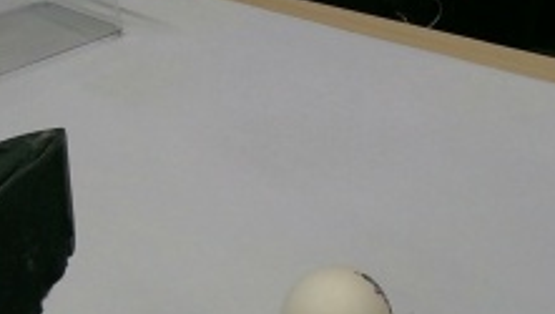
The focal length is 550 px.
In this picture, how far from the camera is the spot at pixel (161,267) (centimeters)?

25.8 cm

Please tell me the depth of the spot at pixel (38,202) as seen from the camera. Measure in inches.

3.2 in

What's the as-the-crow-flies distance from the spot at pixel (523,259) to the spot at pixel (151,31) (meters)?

0.385 m

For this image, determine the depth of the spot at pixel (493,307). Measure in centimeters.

23.2 cm

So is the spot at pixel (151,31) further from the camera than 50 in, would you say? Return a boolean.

false

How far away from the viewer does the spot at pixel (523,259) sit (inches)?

10.0 in

